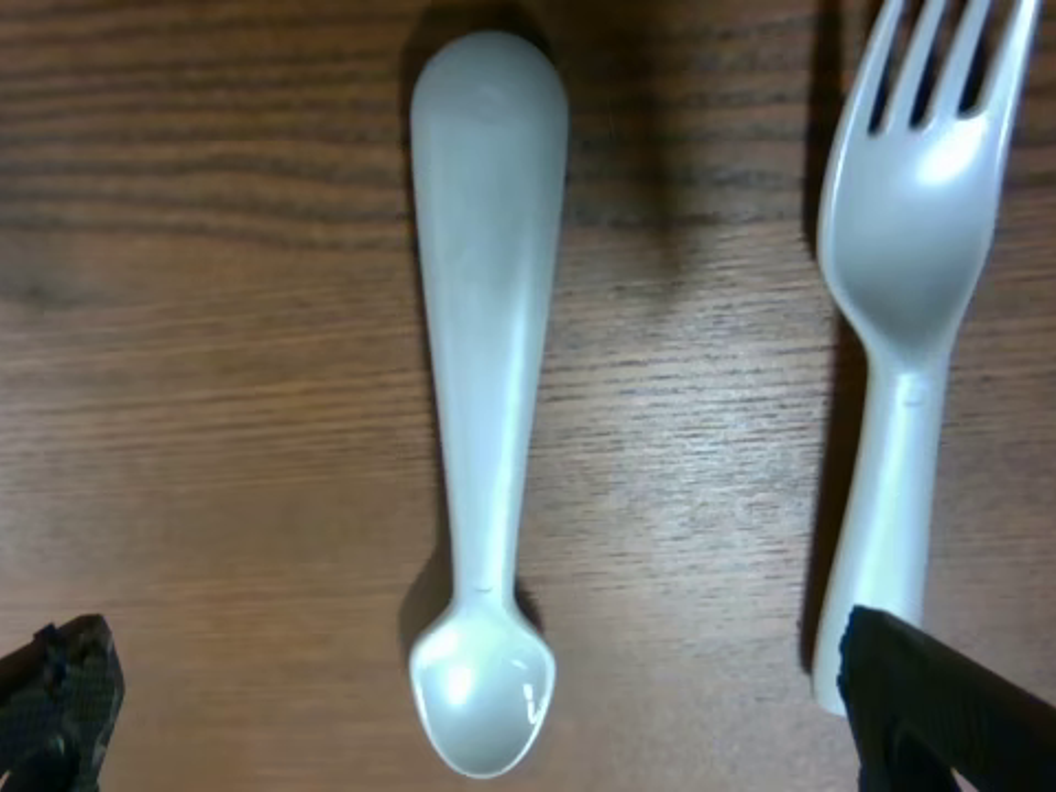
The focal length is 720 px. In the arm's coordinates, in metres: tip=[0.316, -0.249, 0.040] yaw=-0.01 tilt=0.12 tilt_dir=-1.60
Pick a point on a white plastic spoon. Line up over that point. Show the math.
White plastic spoon: at (489, 95)
Going straight down, the gripper lands at: (461, 463)
Offset right in the picture ~ 0.003 m
Offset up in the picture ~ 0.064 m
Picture right, in the arm's axes = (cos(yaw), sin(yaw)) = (cos(-0.01), sin(-0.01)) = (1.000, -0.010)
Picture up, in the arm's axes = (-sin(yaw), cos(yaw)) = (0.010, 1.000)
Move = offset right * picture right + offset up * picture up = 0.003 * (1.000, -0.010) + 0.064 * (0.010, 1.000) = (0.004, 0.064) m
Target = tip + move = (0.316, -0.249) + (0.004, 0.064) = (0.320, -0.185) m
Length of the move = sqrt(0.004**2 + 0.064**2) = 0.064 m
Lined up before moving (within 0.02 m)? 0.064 >= 0.02, so no
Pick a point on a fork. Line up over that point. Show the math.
Fork: at (909, 207)
Going straight down, the gripper lands at: (461, 463)
Offset right in the picture ~ 0.067 m
Offset up in the picture ~ 0.049 m
Picture right, in the arm's axes = (cos(yaw), sin(yaw)) = (cos(-0.01), sin(-0.01)) = (1.000, -0.010)
Picture up, in the arm's axes = (-sin(yaw), cos(yaw)) = (0.010, 1.000)
Move = offset right * picture right + offset up * picture up = 0.067 * (1.000, -0.010) + 0.049 * (0.010, 1.000) = (0.067, 0.048) m
Target = tip + move = (0.316, -0.249) + (0.067, 0.048) = (0.383, -0.201) m
Length of the move = sqrt(0.067**2 + 0.048**2) = 0.082 m
Lined up before moving (within 0.02 m)? 0.082 >= 0.02, so no
